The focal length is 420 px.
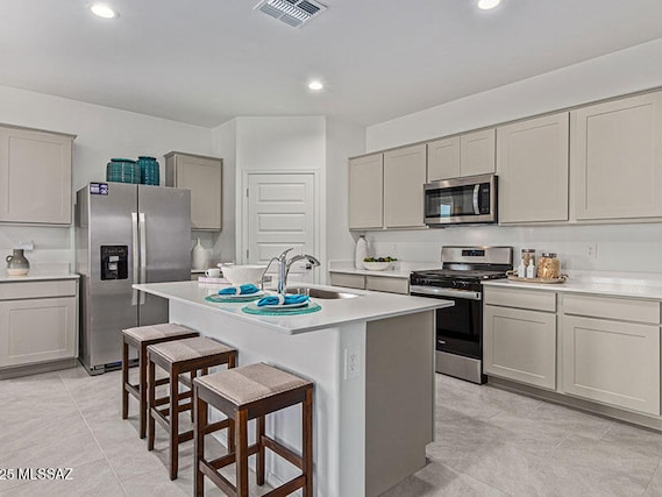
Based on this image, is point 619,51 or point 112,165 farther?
point 112,165

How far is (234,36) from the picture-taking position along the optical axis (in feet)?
10.2

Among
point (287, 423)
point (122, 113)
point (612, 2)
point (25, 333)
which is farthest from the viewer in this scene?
point (122, 113)

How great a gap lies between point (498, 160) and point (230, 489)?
3300 millimetres

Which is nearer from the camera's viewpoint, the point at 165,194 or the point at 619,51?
the point at 619,51

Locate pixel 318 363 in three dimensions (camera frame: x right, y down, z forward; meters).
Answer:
(-0.06, 0.51, 1.86)

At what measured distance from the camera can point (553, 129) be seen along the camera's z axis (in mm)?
3360

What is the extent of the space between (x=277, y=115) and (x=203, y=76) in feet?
4.16

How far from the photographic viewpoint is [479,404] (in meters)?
3.13

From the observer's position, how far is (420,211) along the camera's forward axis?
14.7 ft

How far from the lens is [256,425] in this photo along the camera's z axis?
2.20 meters

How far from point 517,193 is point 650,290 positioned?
1.24 m

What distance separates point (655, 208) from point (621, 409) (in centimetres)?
138

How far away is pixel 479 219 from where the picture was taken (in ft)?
12.7

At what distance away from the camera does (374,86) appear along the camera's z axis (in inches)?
160

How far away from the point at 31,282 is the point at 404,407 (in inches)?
138

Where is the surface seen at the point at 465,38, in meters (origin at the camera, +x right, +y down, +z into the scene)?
(1.00, -1.54, 3.08)

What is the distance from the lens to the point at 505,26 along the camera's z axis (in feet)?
9.48

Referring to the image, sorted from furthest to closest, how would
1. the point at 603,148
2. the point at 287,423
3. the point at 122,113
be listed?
the point at 122,113 → the point at 603,148 → the point at 287,423

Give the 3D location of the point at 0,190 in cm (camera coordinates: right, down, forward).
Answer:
(-296, -52, 384)

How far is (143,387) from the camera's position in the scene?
2610 millimetres

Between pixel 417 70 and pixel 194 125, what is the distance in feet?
9.97

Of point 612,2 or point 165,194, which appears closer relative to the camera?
point 612,2
